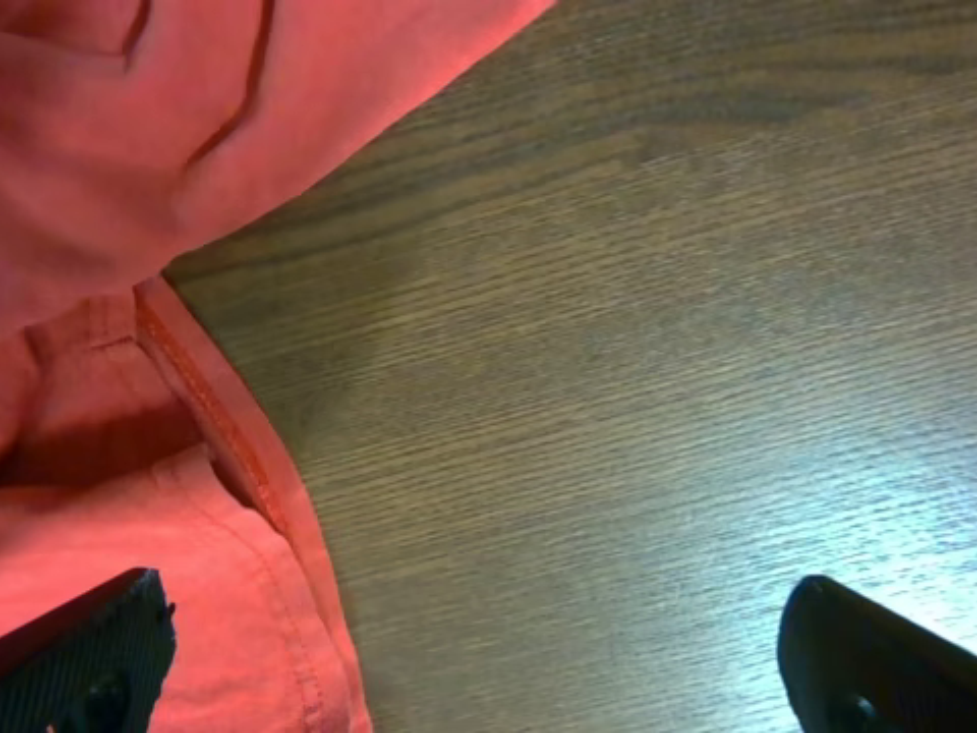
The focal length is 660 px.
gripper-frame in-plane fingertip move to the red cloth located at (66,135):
12 centimetres left and 5 centimetres up
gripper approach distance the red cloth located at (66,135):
14 centimetres
